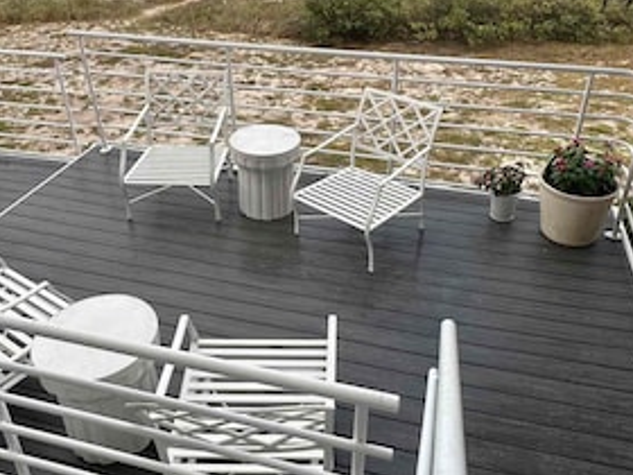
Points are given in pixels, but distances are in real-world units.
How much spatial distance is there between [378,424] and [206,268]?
64.0 inches

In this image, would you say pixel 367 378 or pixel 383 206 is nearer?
pixel 367 378

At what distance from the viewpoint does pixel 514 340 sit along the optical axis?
322cm

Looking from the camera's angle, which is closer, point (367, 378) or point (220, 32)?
point (367, 378)

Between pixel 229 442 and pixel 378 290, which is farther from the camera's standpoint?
pixel 378 290

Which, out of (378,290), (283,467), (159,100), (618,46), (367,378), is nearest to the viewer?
(283,467)

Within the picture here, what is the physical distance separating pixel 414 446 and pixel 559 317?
127 centimetres

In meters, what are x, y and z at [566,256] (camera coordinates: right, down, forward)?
(1.71, 0.10, 3.89)

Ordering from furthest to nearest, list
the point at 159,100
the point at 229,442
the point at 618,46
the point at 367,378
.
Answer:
the point at 618,46, the point at 159,100, the point at 367,378, the point at 229,442

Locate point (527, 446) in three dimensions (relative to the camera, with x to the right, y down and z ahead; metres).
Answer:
(0.94, 0.90, 2.65)

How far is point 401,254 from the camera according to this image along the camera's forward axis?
12.9 ft

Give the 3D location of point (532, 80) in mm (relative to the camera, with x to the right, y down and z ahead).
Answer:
(3861, -2863, 9776)

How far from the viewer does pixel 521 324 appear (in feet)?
10.9

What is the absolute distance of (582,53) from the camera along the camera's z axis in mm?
10866

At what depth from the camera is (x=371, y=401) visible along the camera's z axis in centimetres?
166

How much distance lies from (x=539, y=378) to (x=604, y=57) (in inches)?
389

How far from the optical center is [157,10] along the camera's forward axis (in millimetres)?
13671

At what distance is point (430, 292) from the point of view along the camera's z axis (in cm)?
358

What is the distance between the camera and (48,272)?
3899mm

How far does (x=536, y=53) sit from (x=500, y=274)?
871 centimetres

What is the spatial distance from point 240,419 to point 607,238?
324 cm

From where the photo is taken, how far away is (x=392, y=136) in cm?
422

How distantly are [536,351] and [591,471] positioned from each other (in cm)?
72
